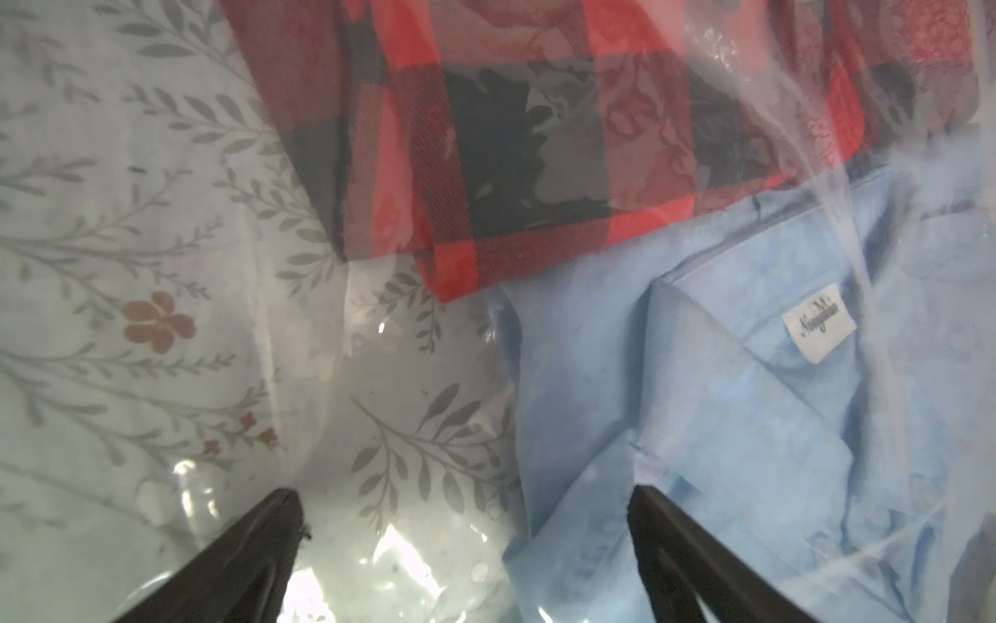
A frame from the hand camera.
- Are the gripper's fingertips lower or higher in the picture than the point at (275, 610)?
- The gripper's fingertips are higher in the picture.
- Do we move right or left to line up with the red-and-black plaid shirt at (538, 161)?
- Right, I think.
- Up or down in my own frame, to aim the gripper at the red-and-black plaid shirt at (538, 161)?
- In the tool frame, pointing straight at the red-and-black plaid shirt at (538, 161) requires the gripper to move up.
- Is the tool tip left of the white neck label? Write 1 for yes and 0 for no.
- 1
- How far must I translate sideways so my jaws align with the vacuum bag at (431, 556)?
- 1.3 centimetres to the left to line up with the vacuum bag.
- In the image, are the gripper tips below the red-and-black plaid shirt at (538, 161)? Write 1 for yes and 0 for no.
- 1.
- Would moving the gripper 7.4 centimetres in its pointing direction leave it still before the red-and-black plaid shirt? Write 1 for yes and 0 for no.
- 0
